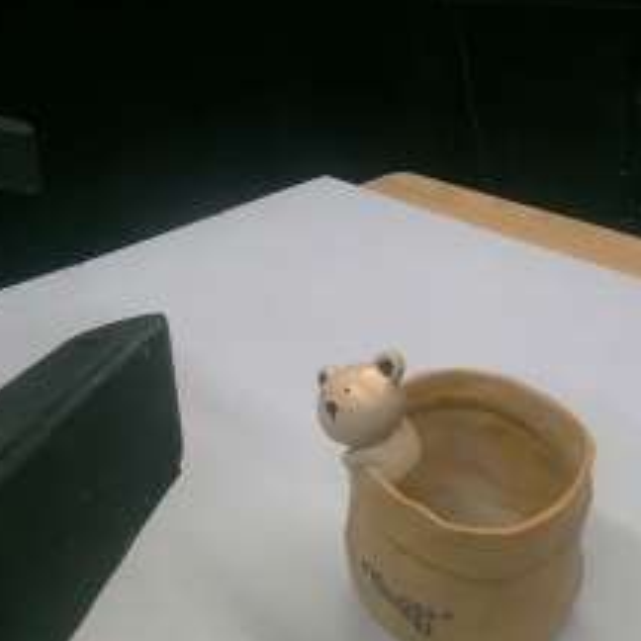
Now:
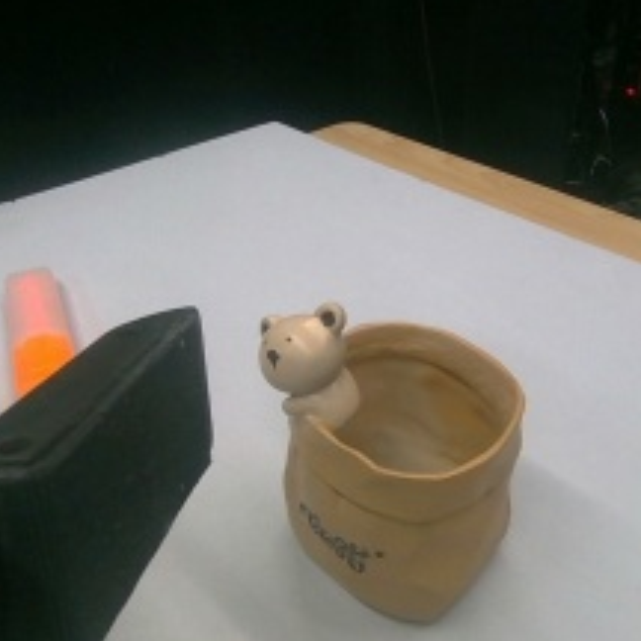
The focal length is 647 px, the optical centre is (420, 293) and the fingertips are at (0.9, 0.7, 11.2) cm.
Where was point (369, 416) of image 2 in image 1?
[431, 468]
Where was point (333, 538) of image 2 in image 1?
[398, 598]
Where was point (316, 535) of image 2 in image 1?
[380, 595]
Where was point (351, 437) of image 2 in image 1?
[413, 490]
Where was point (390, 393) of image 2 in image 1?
[451, 442]
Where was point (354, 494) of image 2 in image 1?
[418, 550]
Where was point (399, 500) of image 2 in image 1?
[465, 556]
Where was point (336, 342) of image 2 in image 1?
[395, 391]
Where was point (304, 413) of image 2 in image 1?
[364, 466]
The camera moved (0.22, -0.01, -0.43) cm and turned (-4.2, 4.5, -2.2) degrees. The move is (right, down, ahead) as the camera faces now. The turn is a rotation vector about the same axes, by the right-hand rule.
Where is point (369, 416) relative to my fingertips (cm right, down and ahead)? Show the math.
Same point in image 1: (431, 468)
Lens distortion: small
Without the rotation = (431, 468) rotated by (4.2, -4.5, 2.2) degrees = (375, 418)
Disparity in x = 375 − 369 = 6 px, too small to triangulate
Depth ≈ 25.4 cm
Right of the camera = (x − centre x) × depth ÷ focal length = (369 − 420) × 25.4 ÷ 647 = -2.0 cm
Down from the camera = (y − centre y) × depth ÷ focal length = (416 − 293) × 25.4 ÷ 647 = 4.8 cm
From the fingertips = (right, down, depth) − fingertips = (-2.0, 4.8, 25.4) − (0.9, 0.7, 11.2) = (-2.9, 4.1, 14.2) cm
Between the fingers? no
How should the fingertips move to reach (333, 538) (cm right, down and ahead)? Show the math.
Same point in image 1: (398, 598)
Lens distortion: small
Without the rotation = (398, 598) rotated by (4.2, -4.5, 2.2) degrees = (338, 542)
Disparity in x = 338 − 333 = 5 px, too small to triangulate
Depth ≈ 21.3 cm
Right of the camera = (x − centre x) × depth ÷ focal length = (333 − 420) × 21.3 ÷ 647 = -2.9 cm
Down from the camera = (y − centre y) × depth ÷ focal length = (538 − 293) × 21.3 ÷ 647 = 8.1 cm
From the fingertips = (right, down, depth) − fingertips = (-2.9, 8.1, 21.3) − (0.9, 0.7, 11.2) = (-3.8, 7.4, 10.1) cm
Between the fingers? no
